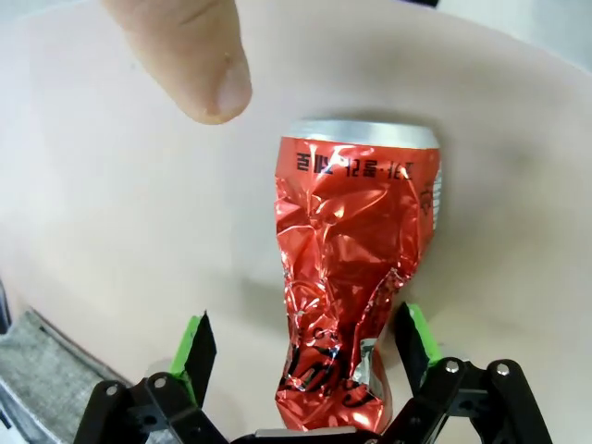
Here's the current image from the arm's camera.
The surface at 354,80 and the crushed red can at 356,268 are 74mm apart.
In this photo, of the crushed red can at 356,268 and the surface at 354,80, the more distant one is the surface at 354,80.
The estimated depth of the surface at 561,259 from the camera is 111mm.
